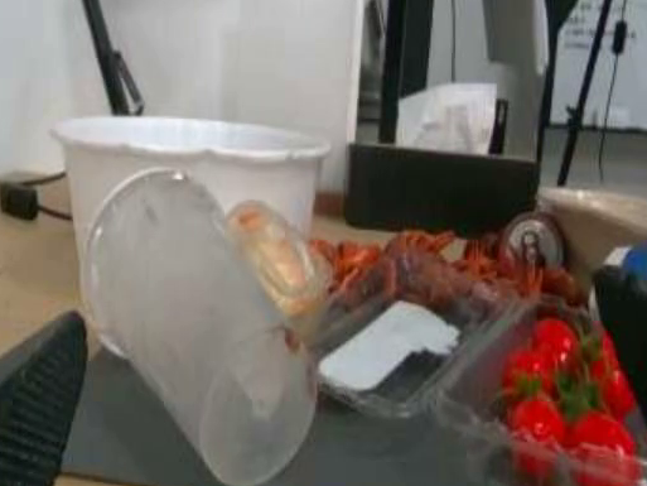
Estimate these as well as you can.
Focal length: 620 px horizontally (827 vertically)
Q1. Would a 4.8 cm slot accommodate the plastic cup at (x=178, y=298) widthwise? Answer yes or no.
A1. No.

